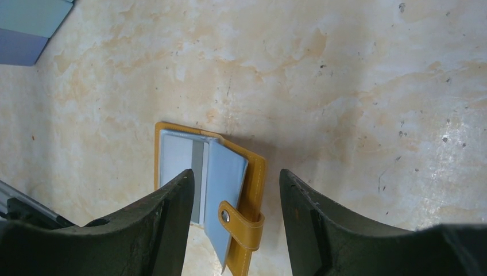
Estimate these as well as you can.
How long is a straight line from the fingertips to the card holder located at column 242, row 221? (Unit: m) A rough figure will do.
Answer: 0.04 m
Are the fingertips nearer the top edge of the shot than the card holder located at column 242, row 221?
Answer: yes
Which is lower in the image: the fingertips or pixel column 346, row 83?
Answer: the fingertips
